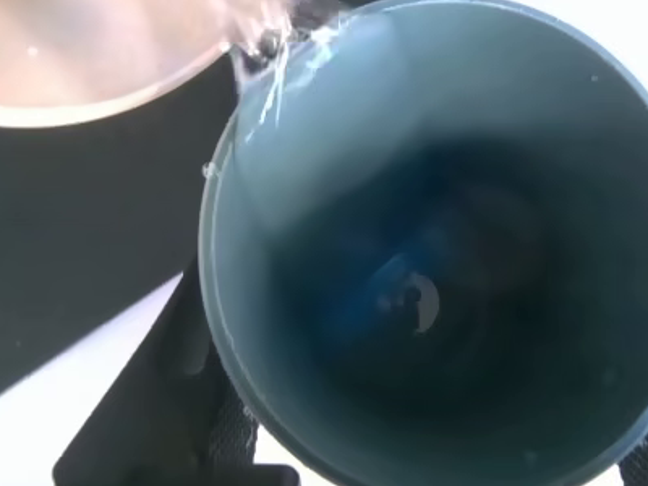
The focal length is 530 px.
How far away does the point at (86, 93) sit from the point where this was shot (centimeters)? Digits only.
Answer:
9.1
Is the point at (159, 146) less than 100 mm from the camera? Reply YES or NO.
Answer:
NO
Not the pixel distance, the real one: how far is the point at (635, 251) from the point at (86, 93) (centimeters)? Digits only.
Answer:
9.3
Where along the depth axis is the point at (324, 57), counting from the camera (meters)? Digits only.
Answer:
0.076
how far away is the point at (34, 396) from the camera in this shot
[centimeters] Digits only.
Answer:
34.5
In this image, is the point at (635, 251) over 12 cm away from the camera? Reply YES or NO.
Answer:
NO
